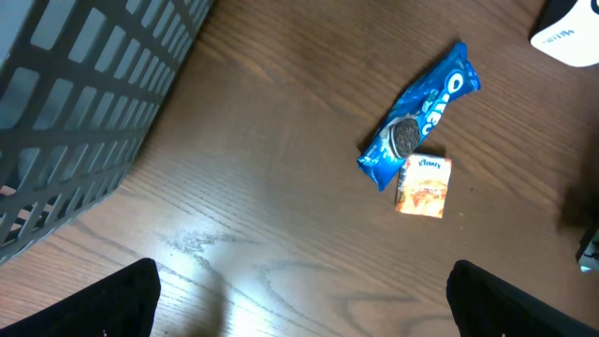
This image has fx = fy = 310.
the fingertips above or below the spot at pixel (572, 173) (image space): below
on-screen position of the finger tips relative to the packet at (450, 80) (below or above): below
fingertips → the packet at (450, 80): 12.7 in
